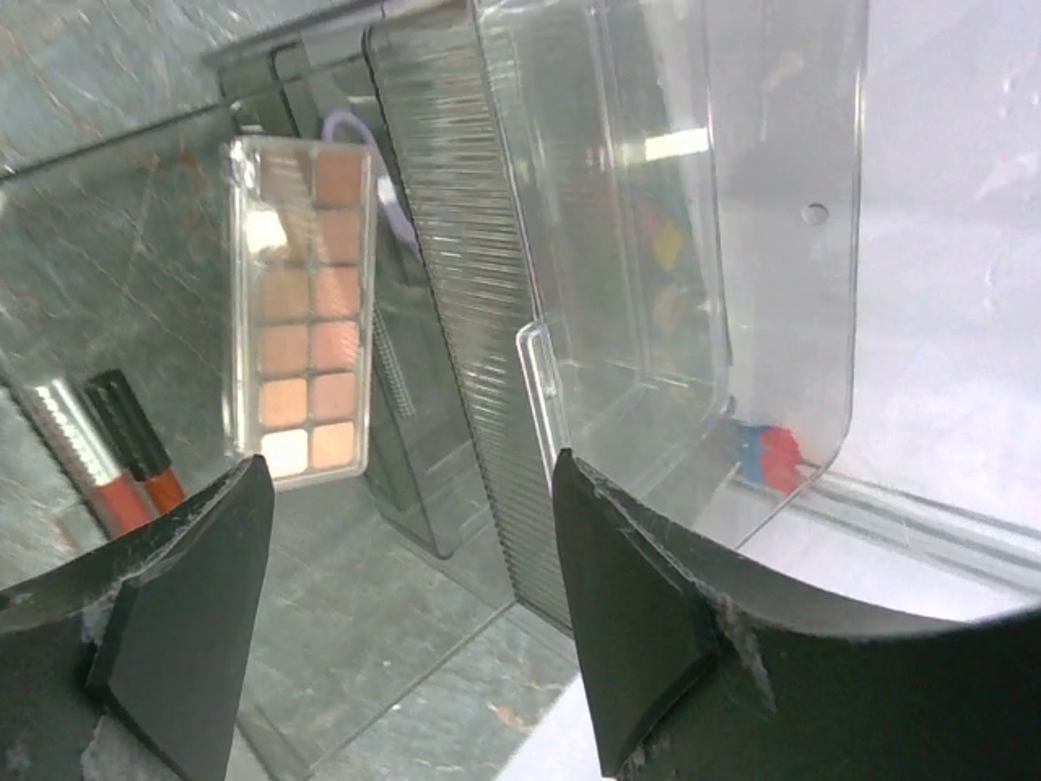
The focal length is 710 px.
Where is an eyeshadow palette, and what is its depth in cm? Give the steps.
Position in the image: (304, 179)
Endpoints: (303, 140), (303, 484)
Size in pixels = 484 - 140 = 344 px
Real size ≈ 13.1 cm
Distance = focal length · real size / size in pixels = 710 · 13.1 / 344 = 27.0 cm
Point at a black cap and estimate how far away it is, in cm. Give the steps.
Position in the image: (137, 446)
Endpoints: (97, 374), (153, 475)
Size in pixels = √((153 - 97)² + (475 - 374)²) = 115 px
Real size ≈ 3.9 cm
Distance = focal length · real size / size in pixels = 710 · 3.9 / 115 = 24.1 cm
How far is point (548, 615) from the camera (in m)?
0.292
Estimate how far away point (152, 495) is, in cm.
24.4
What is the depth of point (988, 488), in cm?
51.6
